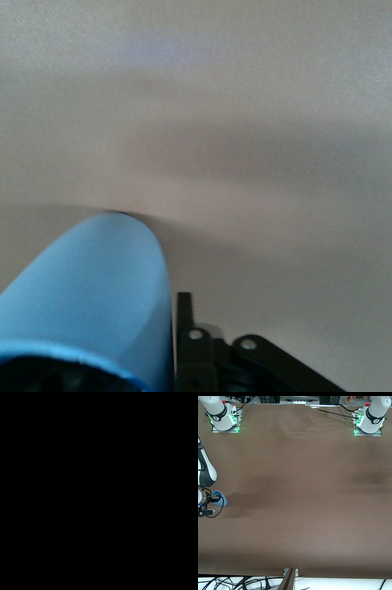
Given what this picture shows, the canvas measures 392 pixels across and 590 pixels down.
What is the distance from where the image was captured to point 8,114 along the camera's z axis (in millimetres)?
161

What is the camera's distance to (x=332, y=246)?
7.46 inches

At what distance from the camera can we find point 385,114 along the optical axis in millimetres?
164

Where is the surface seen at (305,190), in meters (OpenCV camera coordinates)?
(0.061, -0.003, 0.178)

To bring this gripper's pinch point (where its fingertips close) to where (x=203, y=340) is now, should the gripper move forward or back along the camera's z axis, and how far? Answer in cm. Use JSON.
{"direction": "back", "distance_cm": 4.9}

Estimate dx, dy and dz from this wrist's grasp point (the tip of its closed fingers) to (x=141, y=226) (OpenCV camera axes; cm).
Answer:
(-1.6, -4.4, 1.4)

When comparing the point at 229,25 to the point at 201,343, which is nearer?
the point at 201,343

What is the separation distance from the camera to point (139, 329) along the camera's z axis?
108 millimetres

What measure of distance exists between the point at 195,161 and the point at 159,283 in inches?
2.62

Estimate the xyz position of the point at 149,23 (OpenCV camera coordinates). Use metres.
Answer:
(-0.022, -0.082, 0.148)

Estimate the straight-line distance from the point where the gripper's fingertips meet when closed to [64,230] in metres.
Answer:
0.078

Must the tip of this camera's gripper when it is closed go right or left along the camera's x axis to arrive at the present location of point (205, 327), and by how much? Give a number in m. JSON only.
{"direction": "right", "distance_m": 0.020}

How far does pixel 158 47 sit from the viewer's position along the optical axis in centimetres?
15.2

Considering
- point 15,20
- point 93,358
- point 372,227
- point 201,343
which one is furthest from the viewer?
point 372,227

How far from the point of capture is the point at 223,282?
0.645 ft

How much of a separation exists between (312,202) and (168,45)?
113 millimetres

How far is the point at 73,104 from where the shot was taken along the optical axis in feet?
0.524

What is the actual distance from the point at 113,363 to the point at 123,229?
0.079 m

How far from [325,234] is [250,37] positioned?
0.116m

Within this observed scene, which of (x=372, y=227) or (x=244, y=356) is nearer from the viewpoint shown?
(x=244, y=356)

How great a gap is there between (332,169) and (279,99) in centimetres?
4.9

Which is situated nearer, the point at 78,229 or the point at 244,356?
the point at 244,356

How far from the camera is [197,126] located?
0.165m

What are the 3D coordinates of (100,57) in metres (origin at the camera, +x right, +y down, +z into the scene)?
(-0.046, -0.067, 0.153)

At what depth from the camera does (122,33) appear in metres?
0.149

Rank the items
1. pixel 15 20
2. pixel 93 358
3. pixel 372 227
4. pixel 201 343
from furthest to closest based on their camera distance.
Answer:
pixel 372 227, pixel 15 20, pixel 201 343, pixel 93 358

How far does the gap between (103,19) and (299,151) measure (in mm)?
117
